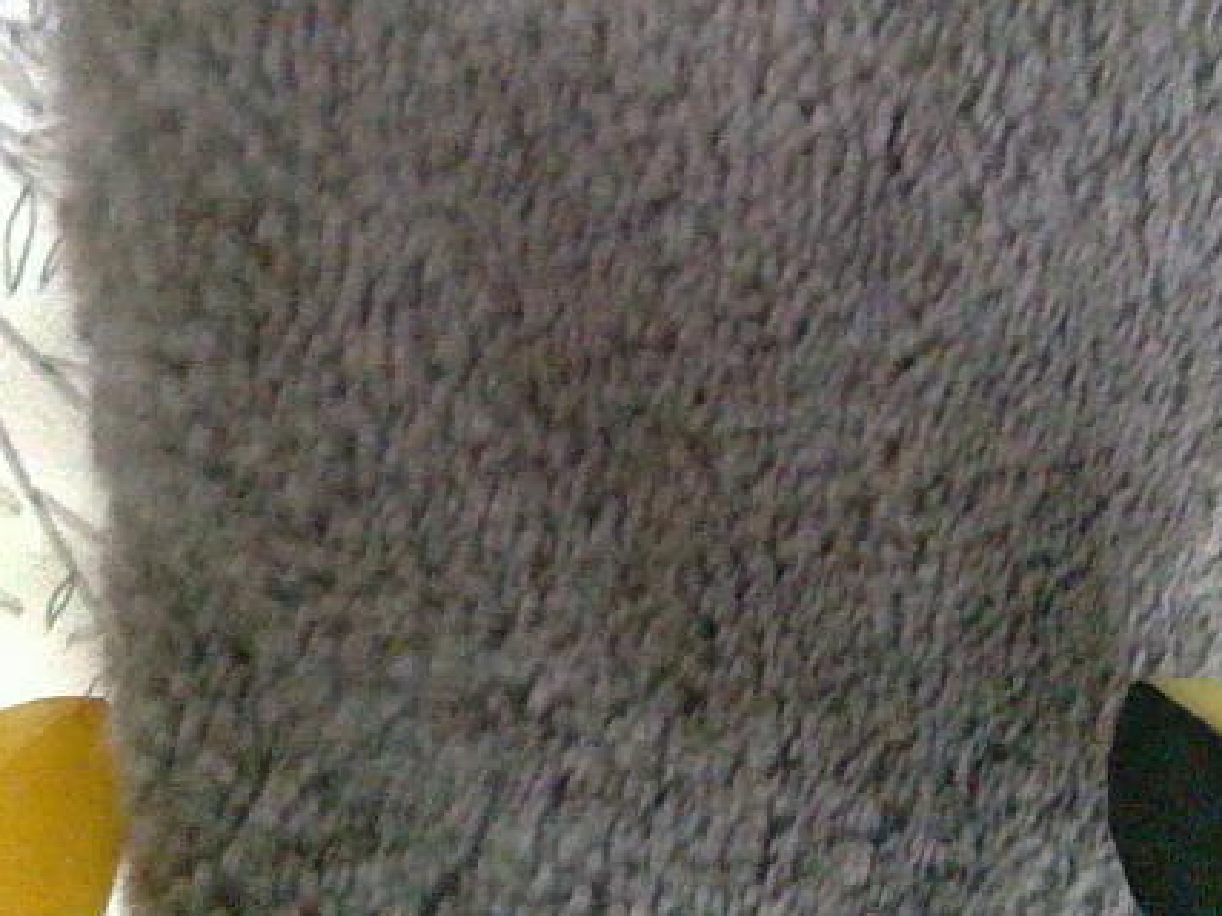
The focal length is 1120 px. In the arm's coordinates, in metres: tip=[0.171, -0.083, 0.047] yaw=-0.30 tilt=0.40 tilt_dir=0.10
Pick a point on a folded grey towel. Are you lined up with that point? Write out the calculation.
Folded grey towel: at (651, 276)
Spot straight below the gripper: (579, 674)
Gap right in the picture ≈ 0.009 m
Gap up in the picture ≈ 0.036 m
Picture right, in the arm's axes = (cos(yaw), sin(yaw)) = (cos(-0.30), sin(-0.30)) = (0.955, -0.296)
Picture up, in the arm's axes = (-sin(yaw), cos(yaw)) = (0.296, 0.955)
Move = gap right × picture right + gap up × picture up = 0.009 × (0.955, -0.296) + 0.036 × (0.296, 0.955) = (0.019, 0.032) m
Goal = tip + move = (0.171, -0.083) + (0.019, 0.032) = (0.190, -0.051) m
Distance to move = √(0.019² + 0.032²) = 0.037 m
Lined up (within 0.02 m)? 0.037 ≥ 0.02, so no
